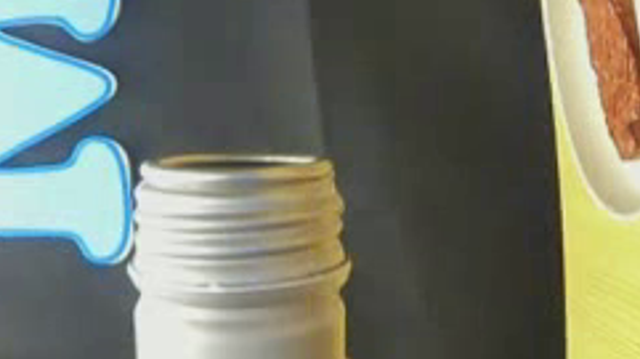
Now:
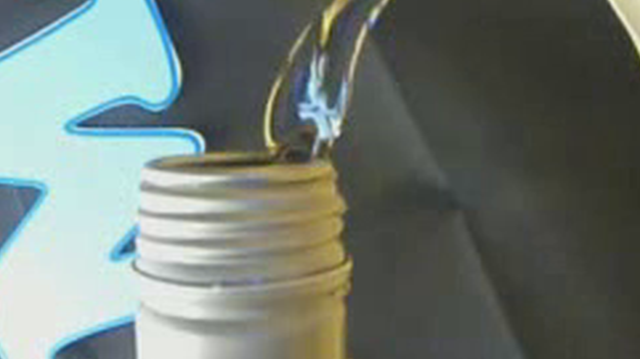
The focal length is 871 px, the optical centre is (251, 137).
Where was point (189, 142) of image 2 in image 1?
[101, 81]
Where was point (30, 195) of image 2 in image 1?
out of view
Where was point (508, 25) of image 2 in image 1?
[441, 67]
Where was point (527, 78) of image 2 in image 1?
[437, 122]
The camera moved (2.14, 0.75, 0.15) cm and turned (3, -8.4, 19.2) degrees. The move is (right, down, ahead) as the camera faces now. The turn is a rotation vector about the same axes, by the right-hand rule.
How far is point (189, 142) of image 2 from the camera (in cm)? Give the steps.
Same point in image 1: (101, 81)
Lens distortion: too large to triangulate
Depth by eye ≈ 68.8 cm
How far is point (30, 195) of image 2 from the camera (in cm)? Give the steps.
Same point in image 1: out of view, so can't triangulate
Depth by eye ≈ 74.5 cm
